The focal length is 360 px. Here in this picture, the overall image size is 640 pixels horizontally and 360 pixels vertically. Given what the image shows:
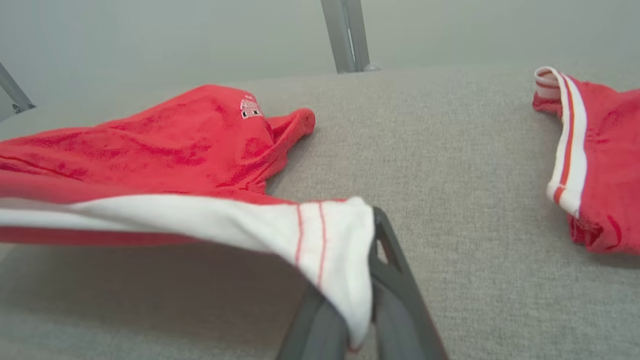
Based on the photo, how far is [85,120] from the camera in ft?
1.502

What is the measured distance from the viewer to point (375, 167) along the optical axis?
0.860 feet

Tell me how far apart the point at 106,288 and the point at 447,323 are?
0.213 metres

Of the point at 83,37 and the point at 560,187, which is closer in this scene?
the point at 560,187

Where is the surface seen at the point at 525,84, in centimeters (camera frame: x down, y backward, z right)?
(-8.4, -30.4, 18.2)

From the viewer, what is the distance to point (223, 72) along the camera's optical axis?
765 millimetres

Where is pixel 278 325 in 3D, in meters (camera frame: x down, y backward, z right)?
(0.076, -0.189, -0.022)

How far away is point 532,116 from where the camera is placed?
268 mm

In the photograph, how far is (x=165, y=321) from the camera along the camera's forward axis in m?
0.208

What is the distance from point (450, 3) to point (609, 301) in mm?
523

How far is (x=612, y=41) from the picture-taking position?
51.6 centimetres

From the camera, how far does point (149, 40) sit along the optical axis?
763 millimetres

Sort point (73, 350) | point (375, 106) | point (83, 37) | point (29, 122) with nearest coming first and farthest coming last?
point (73, 350)
point (375, 106)
point (29, 122)
point (83, 37)

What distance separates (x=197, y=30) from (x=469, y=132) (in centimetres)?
61.7

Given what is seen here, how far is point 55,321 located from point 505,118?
0.346 m

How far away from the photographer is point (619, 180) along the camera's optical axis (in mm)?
173

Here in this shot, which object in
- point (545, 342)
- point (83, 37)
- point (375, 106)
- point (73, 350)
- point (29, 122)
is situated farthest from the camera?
point (83, 37)

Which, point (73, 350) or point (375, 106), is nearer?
point (73, 350)

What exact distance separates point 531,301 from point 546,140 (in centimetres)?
13.2

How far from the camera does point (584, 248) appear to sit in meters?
0.178

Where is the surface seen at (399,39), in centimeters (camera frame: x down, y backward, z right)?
(-24.3, -61.9, 13.9)

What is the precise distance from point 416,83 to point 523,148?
0.440 ft

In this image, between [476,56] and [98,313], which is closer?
[98,313]
